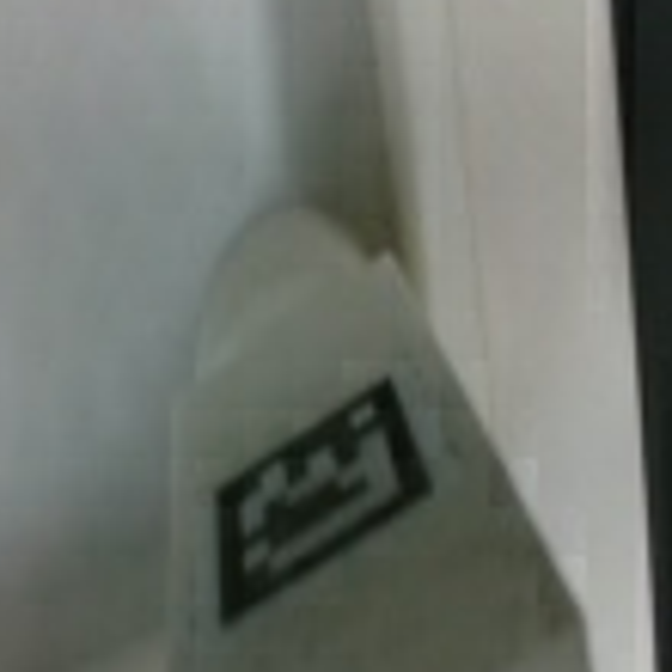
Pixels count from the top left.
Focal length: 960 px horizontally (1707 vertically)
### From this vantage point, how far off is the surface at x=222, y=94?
15.3cm

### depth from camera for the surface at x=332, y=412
10.5cm

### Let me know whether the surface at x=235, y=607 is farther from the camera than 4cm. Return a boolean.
True

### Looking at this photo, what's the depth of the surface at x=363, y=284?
12.5cm

